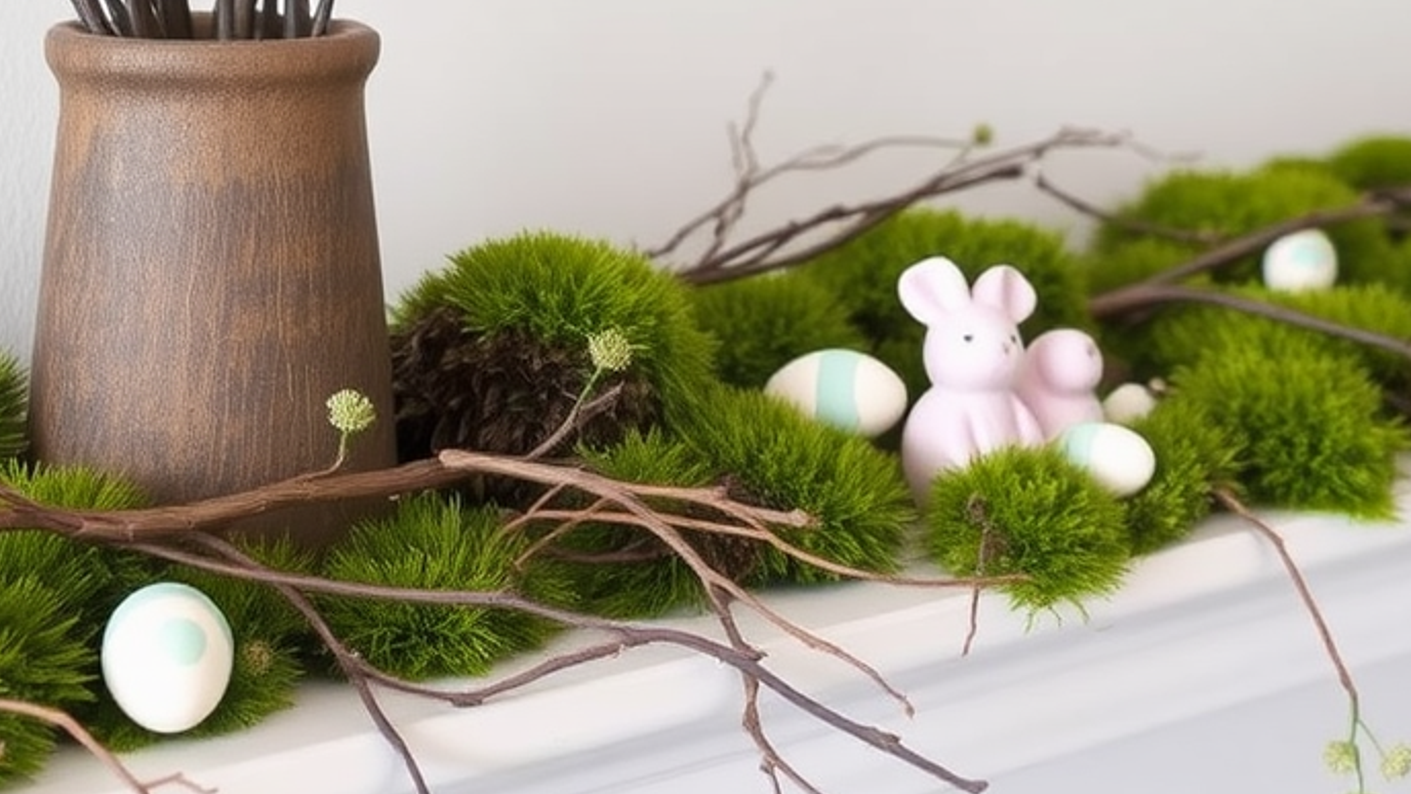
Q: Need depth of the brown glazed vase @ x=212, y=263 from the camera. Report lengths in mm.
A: Seen from the camera, the brown glazed vase @ x=212, y=263 lies at a depth of 1108 mm.
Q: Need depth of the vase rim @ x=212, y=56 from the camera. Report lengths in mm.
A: Seen from the camera, the vase rim @ x=212, y=56 lies at a depth of 1097 mm.
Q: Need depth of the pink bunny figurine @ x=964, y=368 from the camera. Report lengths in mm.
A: Seen from the camera, the pink bunny figurine @ x=964, y=368 lies at a depth of 1289 mm.
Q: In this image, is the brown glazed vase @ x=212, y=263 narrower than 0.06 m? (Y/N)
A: N
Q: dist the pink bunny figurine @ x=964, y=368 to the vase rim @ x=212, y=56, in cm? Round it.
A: A string stretched from the pink bunny figurine @ x=964, y=368 to the vase rim @ x=212, y=56 would measure 40 cm.
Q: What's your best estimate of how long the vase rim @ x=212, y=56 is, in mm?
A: Tip to tip, the vase rim @ x=212, y=56 measures about 129 mm.
